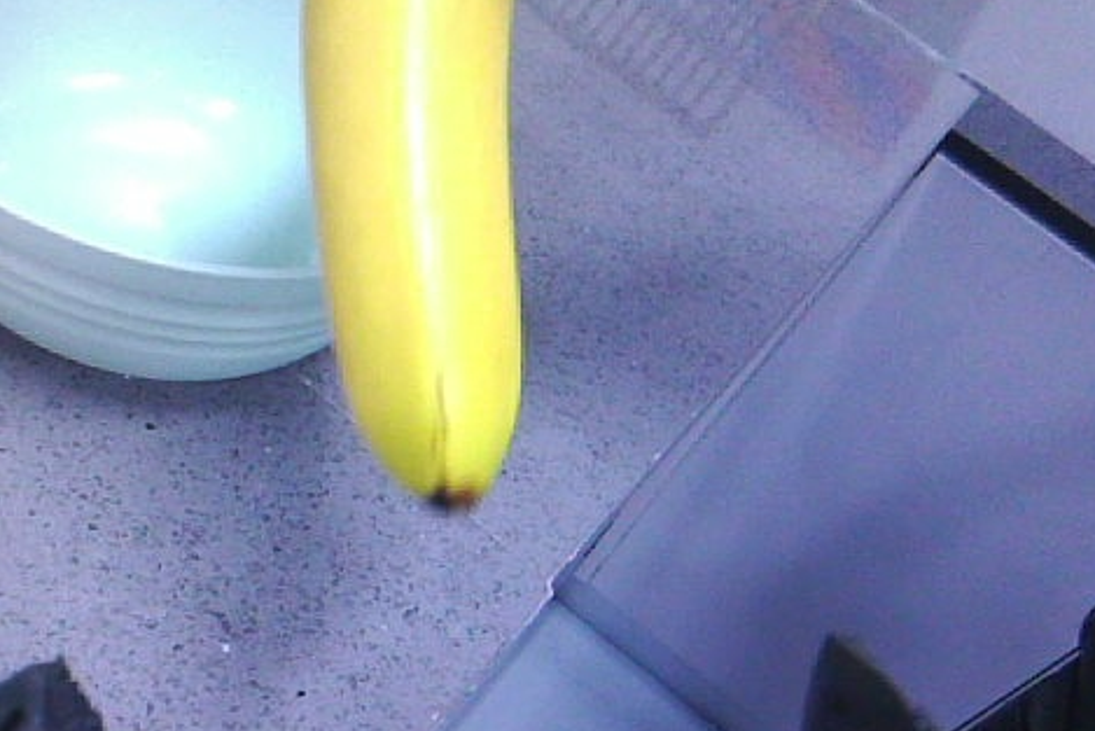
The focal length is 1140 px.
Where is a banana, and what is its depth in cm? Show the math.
Pixel: (402, 68)
Opposite edges: (323, 251), (514, 246)
Apparent size = √((514 − 323)² + (251 − 246)²) = 191 px
Actual size ≈ 3.9 cm
Depth = focal length × actual size / apparent size = 1140 × 3.9 / 191 = 23.3 cm
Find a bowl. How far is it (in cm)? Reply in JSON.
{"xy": [87, 155], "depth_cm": 43.7}
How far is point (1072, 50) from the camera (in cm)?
85.8
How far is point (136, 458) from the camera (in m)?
0.381
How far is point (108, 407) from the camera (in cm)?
39.0
